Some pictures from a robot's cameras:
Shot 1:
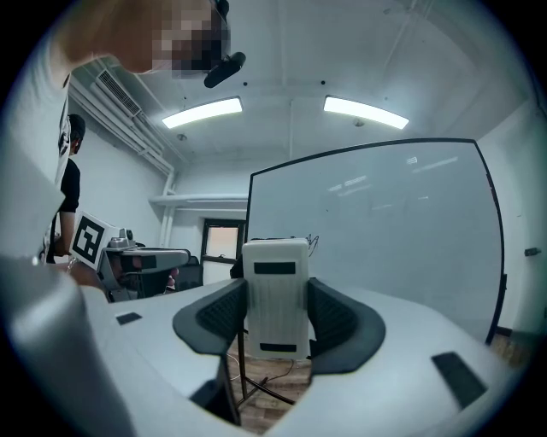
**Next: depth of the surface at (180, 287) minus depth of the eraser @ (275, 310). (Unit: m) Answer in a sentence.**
I'd say 1.27 m.

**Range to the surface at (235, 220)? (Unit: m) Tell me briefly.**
2.72 m or so.

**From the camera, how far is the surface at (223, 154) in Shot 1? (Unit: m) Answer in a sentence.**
Its depth is about 2.63 m.

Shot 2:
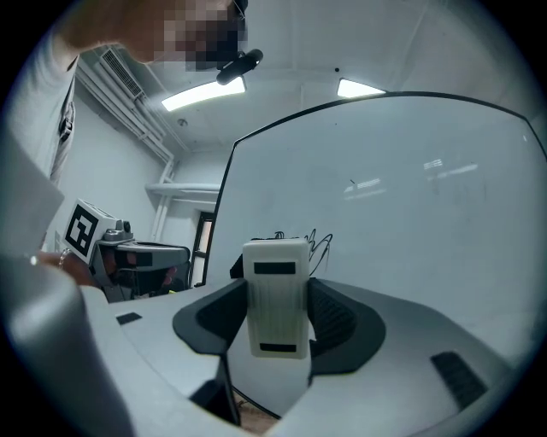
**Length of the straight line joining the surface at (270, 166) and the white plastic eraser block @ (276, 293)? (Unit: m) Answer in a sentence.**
That's roughly 0.33 m.

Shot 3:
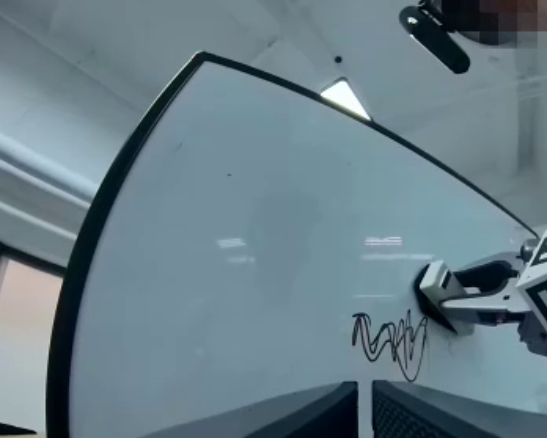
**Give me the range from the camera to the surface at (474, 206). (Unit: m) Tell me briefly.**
0.44 m, roughly.

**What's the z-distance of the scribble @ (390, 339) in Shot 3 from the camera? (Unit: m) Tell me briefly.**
Estimated at 0.22 m.

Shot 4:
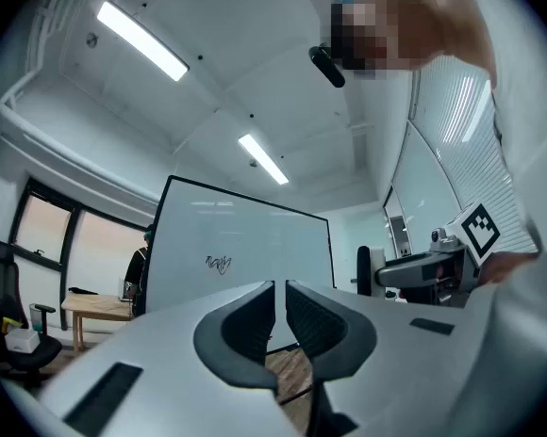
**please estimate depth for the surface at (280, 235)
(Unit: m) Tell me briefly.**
0.89 m.

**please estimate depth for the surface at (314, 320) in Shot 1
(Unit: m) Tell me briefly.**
Looks like 0.08 m.

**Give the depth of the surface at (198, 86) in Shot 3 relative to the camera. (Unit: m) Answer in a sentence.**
Its depth is about 0.34 m.

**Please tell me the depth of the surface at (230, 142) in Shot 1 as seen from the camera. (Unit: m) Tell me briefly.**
Somewhere near 2.31 m.

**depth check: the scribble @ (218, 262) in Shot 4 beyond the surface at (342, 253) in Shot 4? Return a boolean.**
False

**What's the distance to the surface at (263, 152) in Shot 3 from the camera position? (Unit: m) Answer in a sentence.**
The camera is 0.31 m from the surface at (263, 152) in Shot 3.

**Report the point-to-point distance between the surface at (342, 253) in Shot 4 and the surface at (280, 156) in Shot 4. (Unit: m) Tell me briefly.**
About 2.35 m.

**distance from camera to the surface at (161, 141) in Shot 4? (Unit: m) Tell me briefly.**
Around 1.90 m.

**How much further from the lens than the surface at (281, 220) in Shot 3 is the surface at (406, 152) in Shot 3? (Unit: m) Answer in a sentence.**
The surface at (406, 152) in Shot 3 is farther by 0.16 m.

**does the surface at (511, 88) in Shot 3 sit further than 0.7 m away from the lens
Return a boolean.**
True

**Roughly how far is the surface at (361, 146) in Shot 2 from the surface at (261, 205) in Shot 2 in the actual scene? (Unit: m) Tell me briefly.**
Roughly 0.26 m.

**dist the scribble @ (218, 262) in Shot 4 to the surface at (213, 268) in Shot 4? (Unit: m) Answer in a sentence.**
They're about 0.03 m apart.

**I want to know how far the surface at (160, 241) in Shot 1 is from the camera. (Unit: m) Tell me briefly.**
Close to 2.14 m.

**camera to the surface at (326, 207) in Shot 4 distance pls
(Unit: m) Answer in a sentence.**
The surface at (326, 207) in Shot 4 sits about 3.30 m away.

